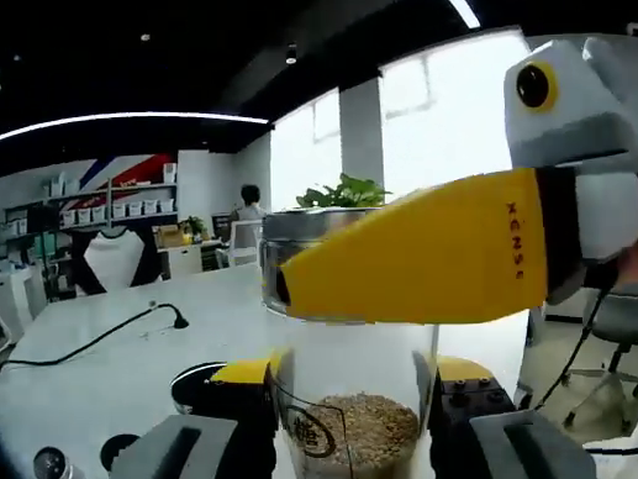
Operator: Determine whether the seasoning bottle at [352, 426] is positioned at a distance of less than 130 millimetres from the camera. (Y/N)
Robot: Y
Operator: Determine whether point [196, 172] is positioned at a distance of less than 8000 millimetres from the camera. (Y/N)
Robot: Y
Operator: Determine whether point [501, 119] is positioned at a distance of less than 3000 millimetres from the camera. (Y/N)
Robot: Y
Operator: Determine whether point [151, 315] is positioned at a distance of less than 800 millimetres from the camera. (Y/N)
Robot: Y
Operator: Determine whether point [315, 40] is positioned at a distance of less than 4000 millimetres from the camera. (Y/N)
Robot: Y
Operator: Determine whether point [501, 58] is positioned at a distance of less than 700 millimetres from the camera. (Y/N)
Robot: N
